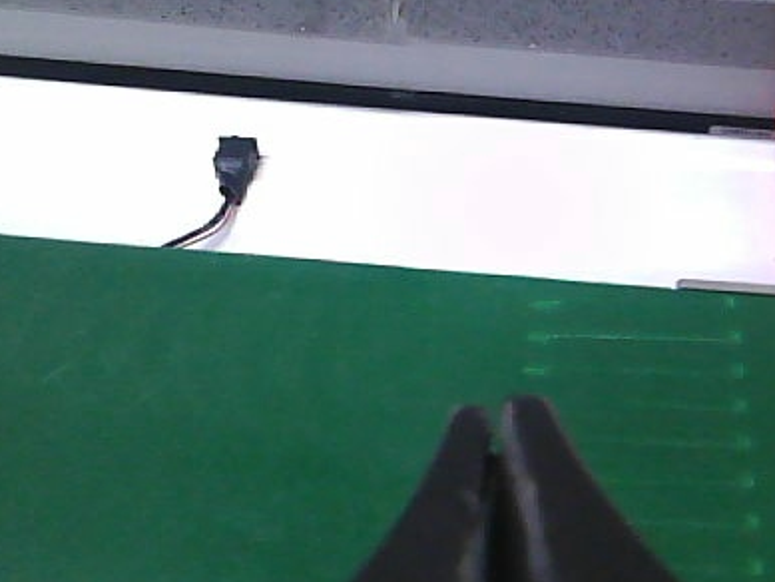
- Closer to the jaws, the small black connector at pixel (238, 156) or is it the green conveyor belt at pixel (158, 435)?
- the green conveyor belt
